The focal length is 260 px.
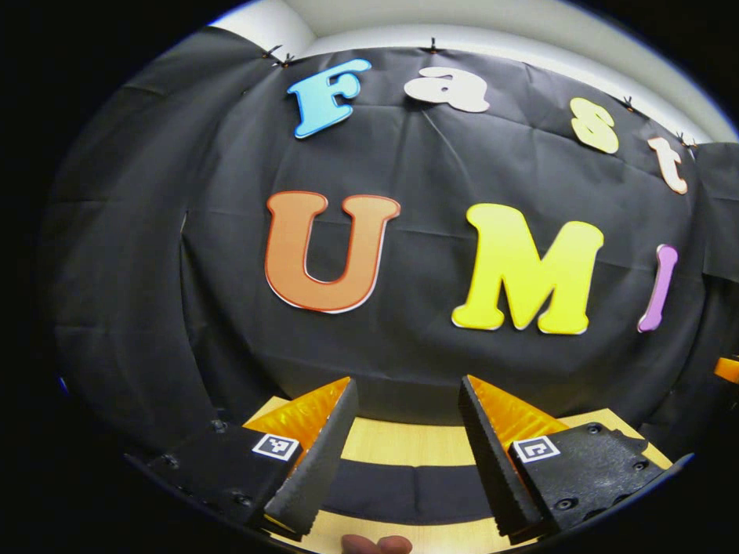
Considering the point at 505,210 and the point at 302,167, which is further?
the point at 302,167

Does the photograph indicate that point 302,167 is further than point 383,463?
Yes

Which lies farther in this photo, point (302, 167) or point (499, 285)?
point (302, 167)

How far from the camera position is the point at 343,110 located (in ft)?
1.918

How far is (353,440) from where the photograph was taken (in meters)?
0.505

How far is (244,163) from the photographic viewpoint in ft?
1.902

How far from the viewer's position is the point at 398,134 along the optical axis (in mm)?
548

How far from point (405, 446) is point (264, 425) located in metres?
0.592

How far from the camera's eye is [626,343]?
1.331 feet

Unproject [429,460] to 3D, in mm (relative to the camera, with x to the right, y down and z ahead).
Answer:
(116, 501, 437)

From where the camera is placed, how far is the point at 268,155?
599 mm

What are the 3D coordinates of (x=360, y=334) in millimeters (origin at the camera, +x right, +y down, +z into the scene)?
(-21, 139, 530)

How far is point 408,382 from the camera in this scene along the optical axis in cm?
51.8

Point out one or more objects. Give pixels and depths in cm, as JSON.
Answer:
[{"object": "small square black-and-white code tag", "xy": [276, 447], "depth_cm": 6.5}]

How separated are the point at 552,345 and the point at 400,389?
1.261 feet

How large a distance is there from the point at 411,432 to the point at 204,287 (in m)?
0.708

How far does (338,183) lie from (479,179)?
1.091 feet

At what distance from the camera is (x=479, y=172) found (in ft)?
1.634
